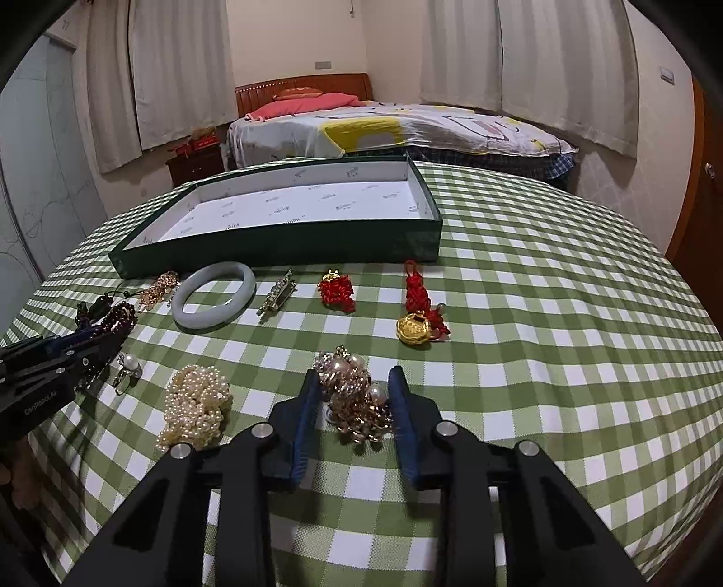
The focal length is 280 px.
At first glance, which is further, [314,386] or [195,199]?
[195,199]

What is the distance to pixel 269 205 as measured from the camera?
0.316 m

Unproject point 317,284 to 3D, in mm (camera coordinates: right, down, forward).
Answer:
(-24, -17, 191)

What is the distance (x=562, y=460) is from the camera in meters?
0.085

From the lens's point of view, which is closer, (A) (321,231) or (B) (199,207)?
(A) (321,231)

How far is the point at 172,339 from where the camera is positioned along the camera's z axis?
0.161 m

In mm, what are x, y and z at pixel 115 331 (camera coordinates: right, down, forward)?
(-182, 17, 154)

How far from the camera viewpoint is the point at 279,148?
788 millimetres

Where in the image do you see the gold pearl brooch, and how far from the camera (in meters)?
(357, 398), 0.109 meters

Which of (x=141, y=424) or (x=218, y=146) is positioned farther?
(x=218, y=146)

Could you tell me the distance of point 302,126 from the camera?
0.601 metres

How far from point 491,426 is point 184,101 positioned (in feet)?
9.023

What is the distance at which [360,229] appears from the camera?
184mm

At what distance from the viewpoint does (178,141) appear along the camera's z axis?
5.675 ft

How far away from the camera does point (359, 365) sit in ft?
0.405

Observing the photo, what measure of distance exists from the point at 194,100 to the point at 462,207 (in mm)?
2576

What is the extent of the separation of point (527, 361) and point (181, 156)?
7.862 ft

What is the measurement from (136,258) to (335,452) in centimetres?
25.6
